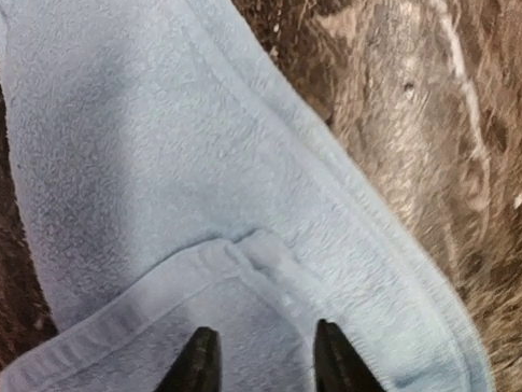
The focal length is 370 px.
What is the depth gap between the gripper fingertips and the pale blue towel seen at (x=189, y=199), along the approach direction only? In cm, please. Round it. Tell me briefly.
4 centimetres.

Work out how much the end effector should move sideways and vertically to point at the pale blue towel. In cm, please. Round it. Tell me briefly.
Approximately 3 centimetres to the left and 2 centimetres up.

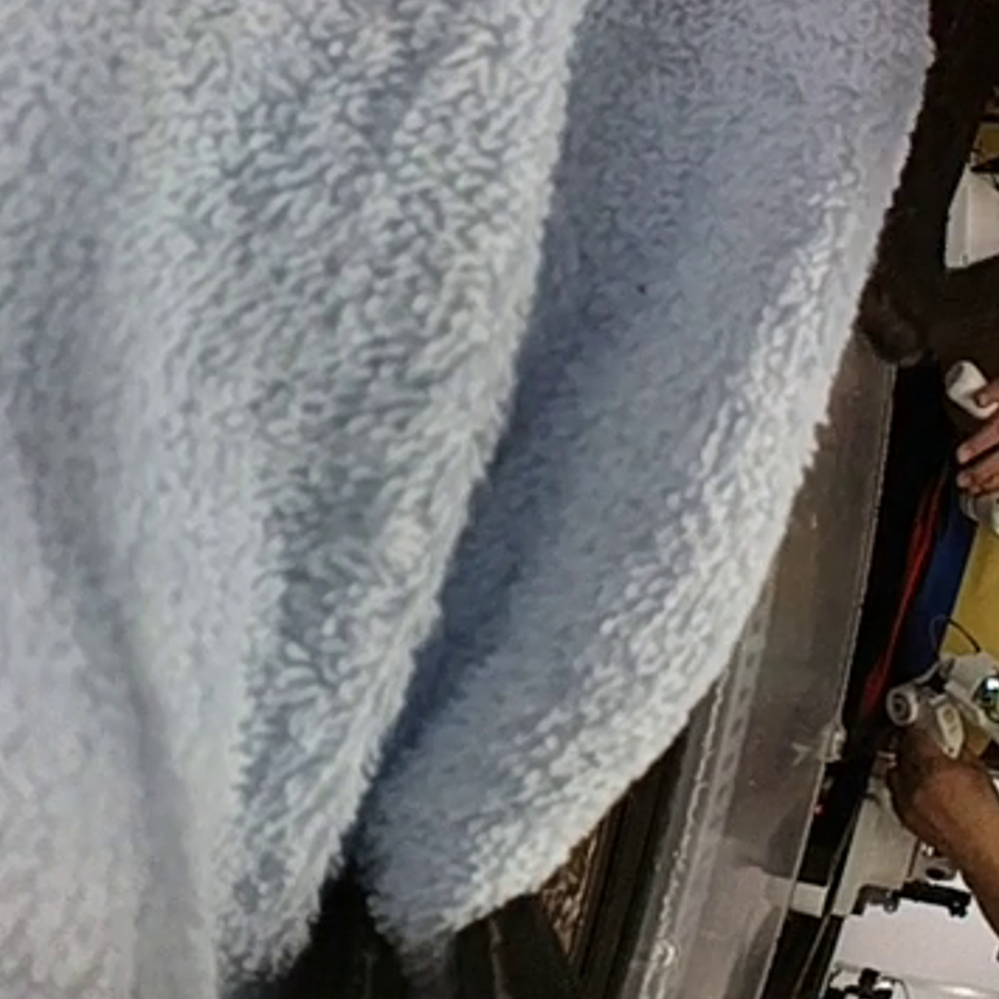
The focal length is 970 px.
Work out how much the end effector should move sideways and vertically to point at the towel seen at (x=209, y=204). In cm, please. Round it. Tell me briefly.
Approximately 2 centimetres to the left and 7 centimetres up.

